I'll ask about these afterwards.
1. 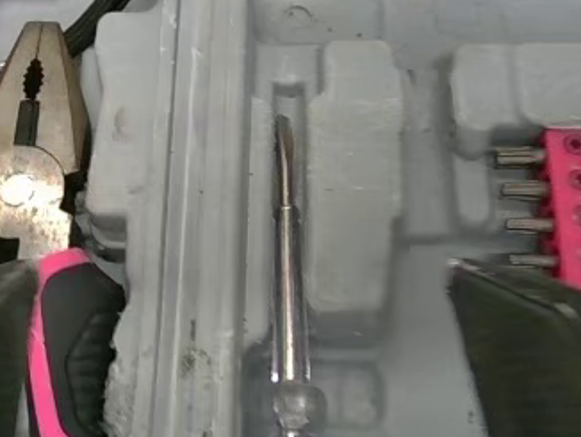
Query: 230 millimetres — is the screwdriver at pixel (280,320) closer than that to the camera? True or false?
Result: true
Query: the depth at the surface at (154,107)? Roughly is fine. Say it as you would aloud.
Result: one hundred forty-nine millimetres
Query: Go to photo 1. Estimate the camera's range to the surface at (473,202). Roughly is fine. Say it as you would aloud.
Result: one hundred fifty-two millimetres
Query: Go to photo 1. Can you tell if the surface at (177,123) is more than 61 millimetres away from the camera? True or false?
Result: true
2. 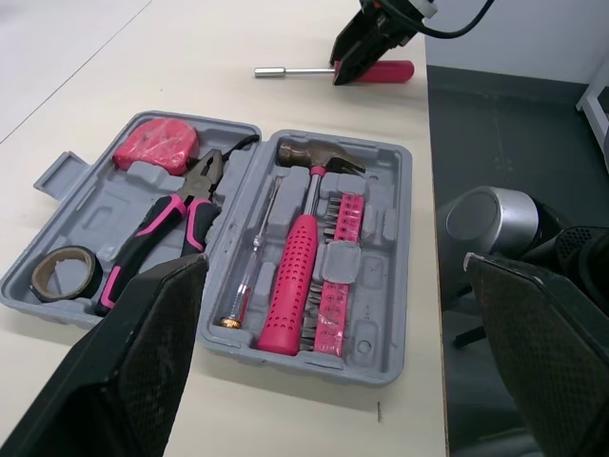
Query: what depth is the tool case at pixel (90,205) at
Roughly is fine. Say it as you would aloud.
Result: two hundred eighty-one millimetres
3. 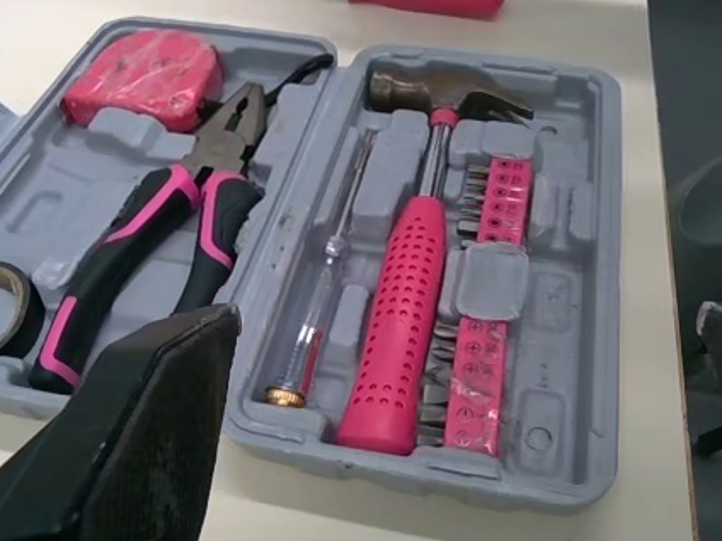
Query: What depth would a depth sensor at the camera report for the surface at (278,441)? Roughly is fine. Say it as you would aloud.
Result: one hundred ninety-four millimetres
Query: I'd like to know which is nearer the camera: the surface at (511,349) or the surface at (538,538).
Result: the surface at (538,538)
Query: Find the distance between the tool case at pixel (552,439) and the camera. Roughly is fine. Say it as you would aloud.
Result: two hundred six millimetres
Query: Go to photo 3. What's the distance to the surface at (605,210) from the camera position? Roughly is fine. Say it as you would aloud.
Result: two hundred forty millimetres
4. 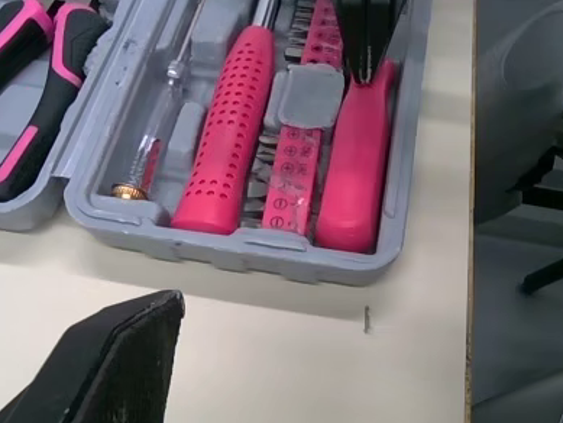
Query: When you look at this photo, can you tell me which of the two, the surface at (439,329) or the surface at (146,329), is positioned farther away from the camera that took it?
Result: the surface at (439,329)
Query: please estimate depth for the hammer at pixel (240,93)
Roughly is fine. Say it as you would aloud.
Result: two hundred twenty-nine millimetres
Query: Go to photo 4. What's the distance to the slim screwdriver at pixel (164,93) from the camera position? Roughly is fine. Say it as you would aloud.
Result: two hundred forty-one millimetres
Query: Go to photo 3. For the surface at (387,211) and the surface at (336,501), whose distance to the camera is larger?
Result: the surface at (387,211)
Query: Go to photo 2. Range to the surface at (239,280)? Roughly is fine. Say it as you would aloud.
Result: two hundred thirty-eight millimetres
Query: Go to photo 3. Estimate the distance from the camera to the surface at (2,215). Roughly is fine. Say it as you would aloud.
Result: two hundred seventy-three millimetres
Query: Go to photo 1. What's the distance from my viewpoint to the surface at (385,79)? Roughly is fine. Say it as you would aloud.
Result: one hundred fifty-four millimetres
